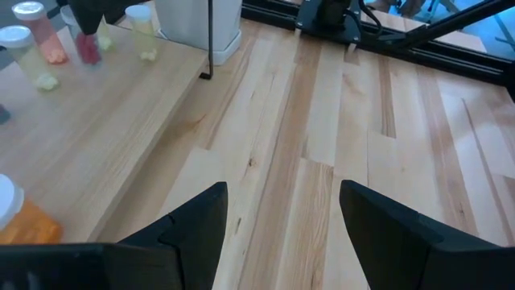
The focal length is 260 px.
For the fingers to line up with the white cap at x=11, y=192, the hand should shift 15.6 cm to the left.
